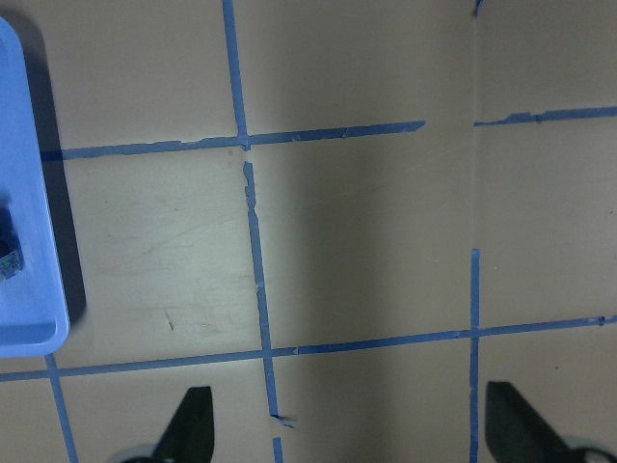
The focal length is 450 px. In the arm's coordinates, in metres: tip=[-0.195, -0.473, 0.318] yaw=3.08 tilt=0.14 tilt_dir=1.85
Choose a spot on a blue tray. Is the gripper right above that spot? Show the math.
Blue tray: pixel (33, 304)
Spot straight below the gripper: (308, 216)
Offset right in the image ≈ -0.297 m
Offset up in the image ≈ -0.089 m
Image right, in the arm's axes = (cos(yaw), sin(yaw)) = (cos(3.08), sin(3.08)) = (-0.998, 0.062)
Image up, in the arm's axes = (-sin(yaw), cos(yaw)) = (-0.062, -0.998)
Move = offset right · image right + offset up · image up = -0.297 · (-0.998, 0.062) + (-0.089) · (-0.062, -0.998) = (0.302, 0.070) m
Goal = tip + move = (-0.195, -0.473) + (0.302, 0.070) = (0.107, -0.403) m
Length of the move = √(0.302² + 0.070²) = 0.310 m
Lined up (within 0.02 m)? 0.310 ≥ 0.02, so no
